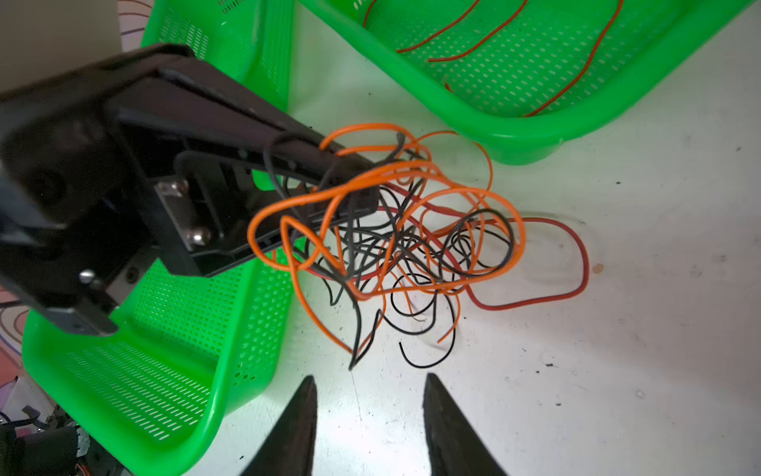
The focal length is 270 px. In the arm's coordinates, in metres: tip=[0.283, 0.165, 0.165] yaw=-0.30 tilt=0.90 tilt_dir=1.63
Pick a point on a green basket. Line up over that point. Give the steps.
Green basket: pixel (513, 73)
Going straight down, the gripper lands at: (435, 362)
Error right in the image ≈ 0.101 m
Error up in the image ≈ 0.244 m
Image right, in the arm's axes = (cos(yaw), sin(yaw)) = (cos(-0.30), sin(-0.30)) = (0.955, -0.296)
Image up, in the arm's axes = (-sin(yaw), cos(yaw)) = (0.296, 0.955)
Move = error right × image right + error up × image up = 0.101 × (0.955, -0.296) + 0.244 × (0.296, 0.955) = (0.169, 0.203) m
New position = tip + move = (0.283, 0.165) + (0.169, 0.203) = (0.452, 0.368) m
Length of the move = √(0.169² + 0.203²) = 0.264 m
Lined up already (within 0.02 m)? 0.264 ≥ 0.02, so no
